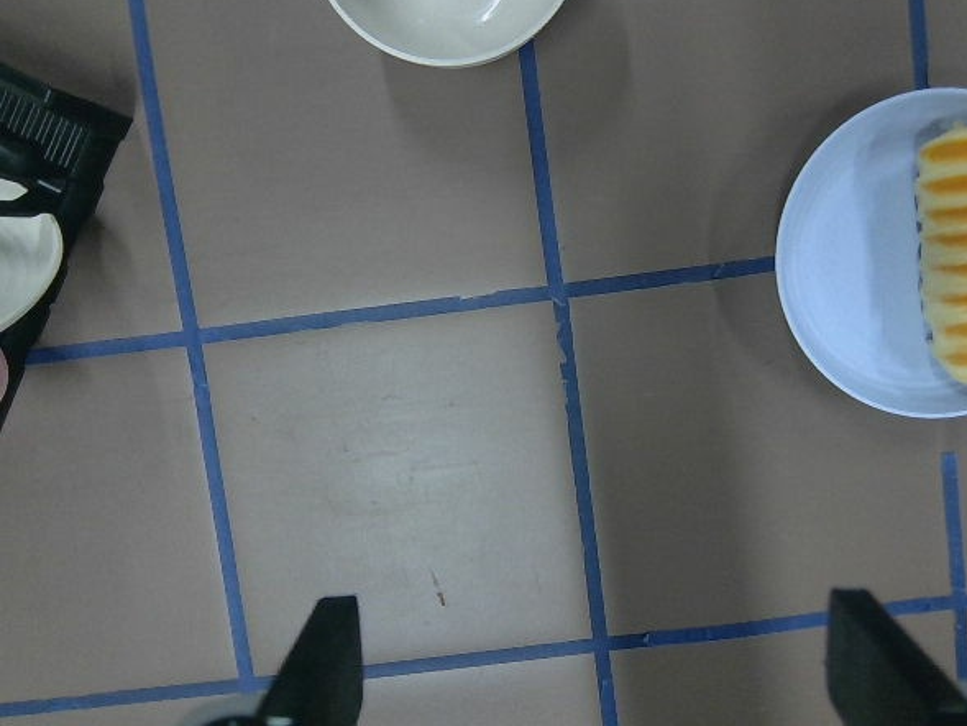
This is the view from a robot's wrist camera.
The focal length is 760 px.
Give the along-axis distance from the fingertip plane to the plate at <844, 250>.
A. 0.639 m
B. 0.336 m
B

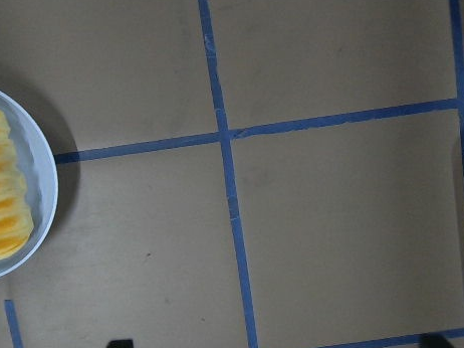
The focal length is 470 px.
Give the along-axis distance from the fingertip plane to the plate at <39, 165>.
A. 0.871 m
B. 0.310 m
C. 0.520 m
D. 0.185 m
B

